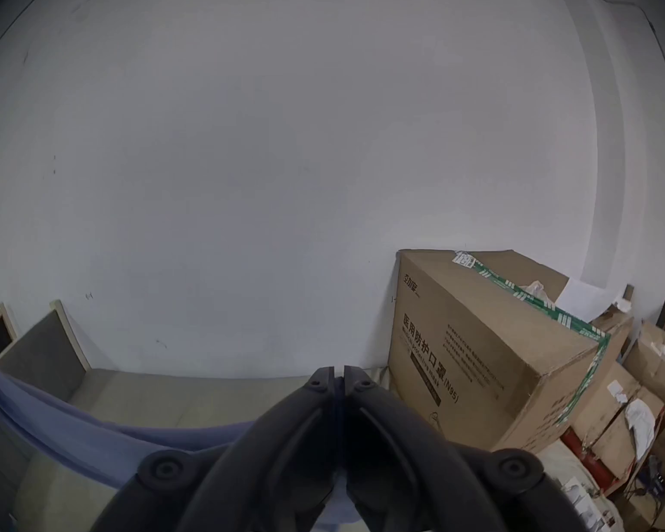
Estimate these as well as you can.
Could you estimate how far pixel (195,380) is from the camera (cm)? 84.0 cm
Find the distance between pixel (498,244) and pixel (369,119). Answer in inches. 27.3 in
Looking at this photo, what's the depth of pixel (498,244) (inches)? 33.3 in
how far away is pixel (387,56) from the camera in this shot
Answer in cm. 57.9 cm
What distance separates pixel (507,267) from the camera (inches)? 26.4 in
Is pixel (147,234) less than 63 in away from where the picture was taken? yes
